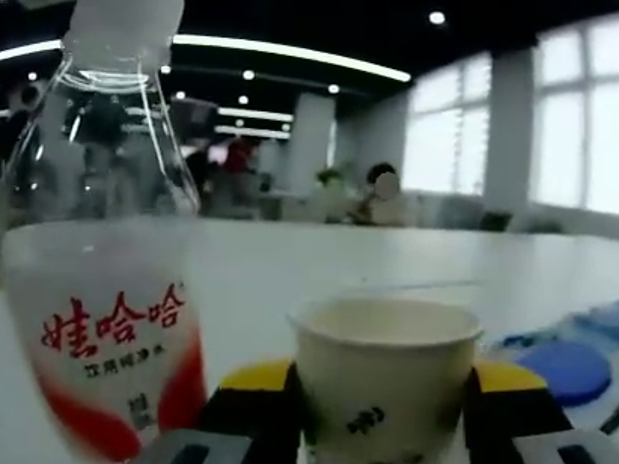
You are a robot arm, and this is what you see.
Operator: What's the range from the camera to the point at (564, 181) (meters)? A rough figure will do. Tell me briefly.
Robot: The point at (564, 181) sits about 2.0 m away.
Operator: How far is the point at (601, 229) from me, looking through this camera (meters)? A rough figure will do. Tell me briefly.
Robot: It's about 1.7 m away.
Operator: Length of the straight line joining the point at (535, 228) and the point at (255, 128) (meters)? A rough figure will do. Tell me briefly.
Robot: About 4.7 m.
